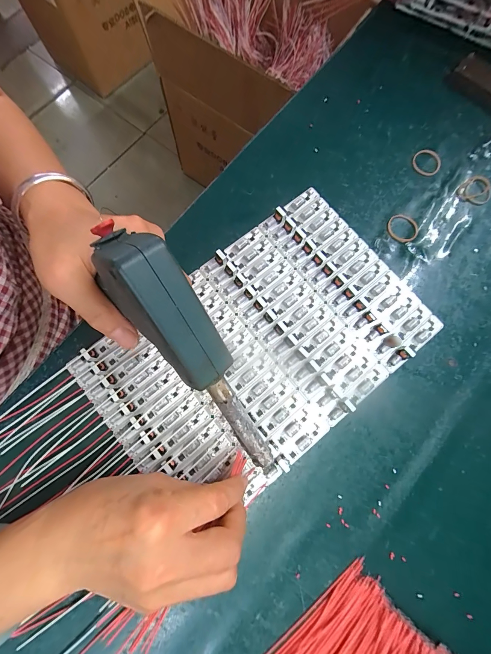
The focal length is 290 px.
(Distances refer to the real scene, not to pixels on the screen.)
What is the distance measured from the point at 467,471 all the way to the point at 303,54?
930 mm

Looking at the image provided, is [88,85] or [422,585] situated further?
[88,85]

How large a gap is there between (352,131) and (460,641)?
0.476m

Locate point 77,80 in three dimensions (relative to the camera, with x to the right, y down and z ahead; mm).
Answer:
(-708, -1036, 1212)

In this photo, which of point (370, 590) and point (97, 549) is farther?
point (370, 590)

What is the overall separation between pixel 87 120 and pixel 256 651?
69.55 inches

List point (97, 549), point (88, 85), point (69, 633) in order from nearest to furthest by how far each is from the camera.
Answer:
point (97, 549) < point (69, 633) < point (88, 85)

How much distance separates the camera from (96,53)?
1029mm

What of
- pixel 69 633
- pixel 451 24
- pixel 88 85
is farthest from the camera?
pixel 88 85

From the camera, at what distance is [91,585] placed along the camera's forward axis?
6.63 inches

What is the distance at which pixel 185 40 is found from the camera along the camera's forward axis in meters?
0.633

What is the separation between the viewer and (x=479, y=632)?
22.6cm

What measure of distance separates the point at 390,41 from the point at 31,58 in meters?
1.672

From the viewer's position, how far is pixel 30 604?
17.0 centimetres

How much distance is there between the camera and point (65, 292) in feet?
0.571

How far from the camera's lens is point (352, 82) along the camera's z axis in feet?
1.094

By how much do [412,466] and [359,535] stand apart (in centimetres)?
7.3

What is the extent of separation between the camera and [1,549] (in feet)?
0.570

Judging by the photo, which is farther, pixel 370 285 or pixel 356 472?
pixel 370 285

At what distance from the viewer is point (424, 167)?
31.3 cm

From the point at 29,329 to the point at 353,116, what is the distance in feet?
1.369

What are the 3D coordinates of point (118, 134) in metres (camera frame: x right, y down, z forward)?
(-0.543, -0.825, 1.234)

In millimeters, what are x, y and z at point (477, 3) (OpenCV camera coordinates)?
(254, -355, 316)
